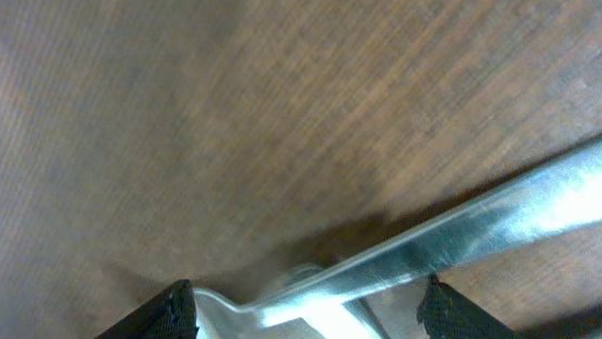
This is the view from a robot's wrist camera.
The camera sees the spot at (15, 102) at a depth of 13 centimeters.
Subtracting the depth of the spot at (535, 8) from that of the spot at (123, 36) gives 3 centimeters.
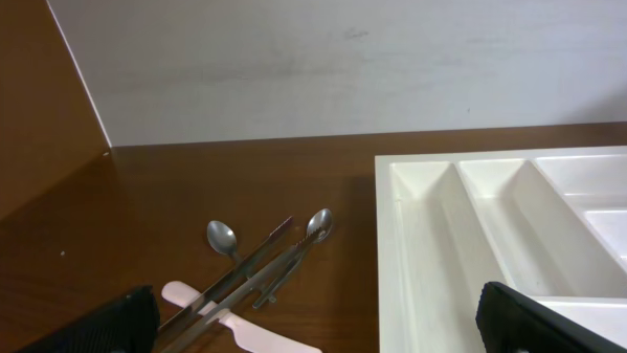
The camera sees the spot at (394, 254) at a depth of 28 centimeters.
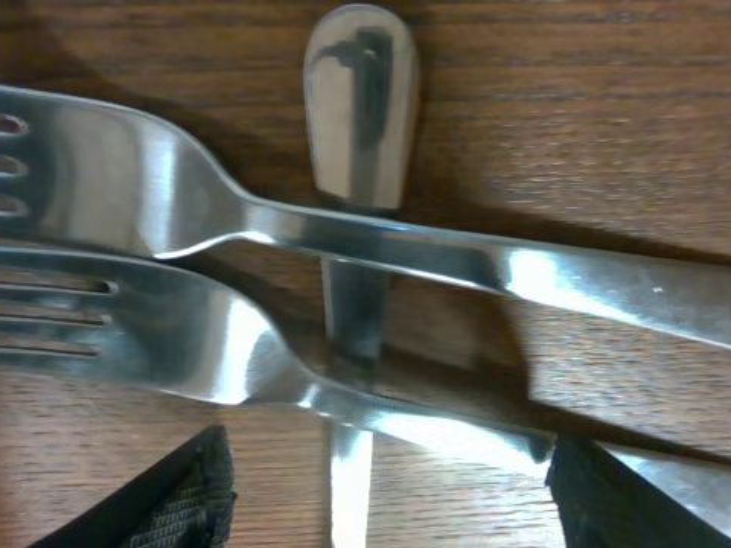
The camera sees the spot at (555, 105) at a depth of 9 centimeters.
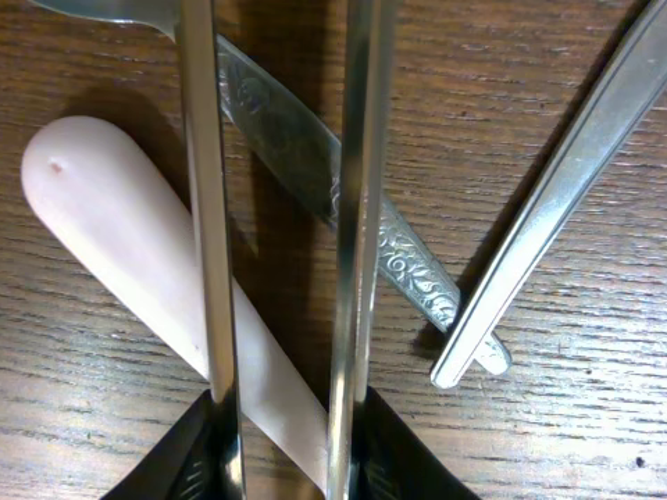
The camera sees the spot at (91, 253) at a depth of 8 centimeters.
